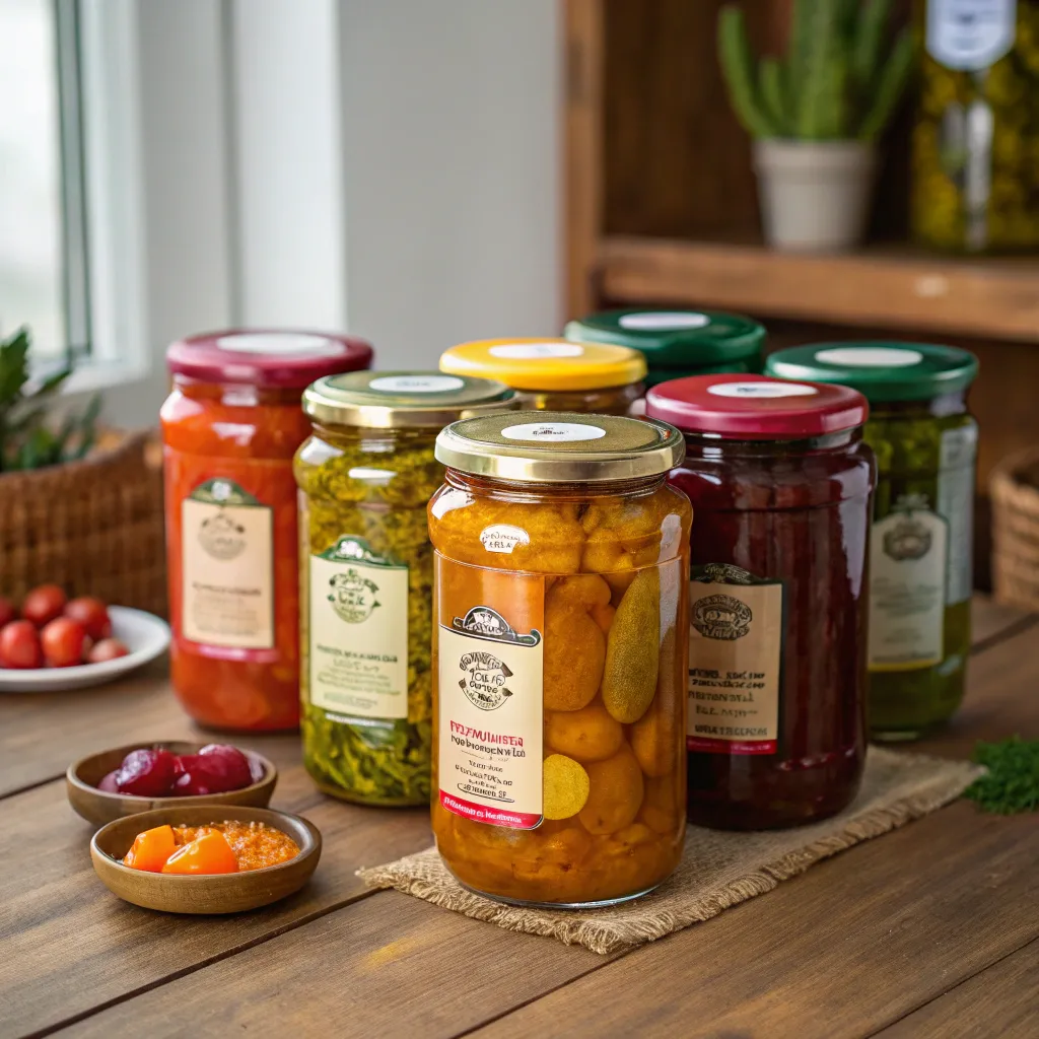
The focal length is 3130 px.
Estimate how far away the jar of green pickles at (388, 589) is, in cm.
117.5
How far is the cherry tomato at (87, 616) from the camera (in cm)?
139.0
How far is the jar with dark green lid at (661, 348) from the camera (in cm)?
128.4
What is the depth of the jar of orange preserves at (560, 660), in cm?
109.4
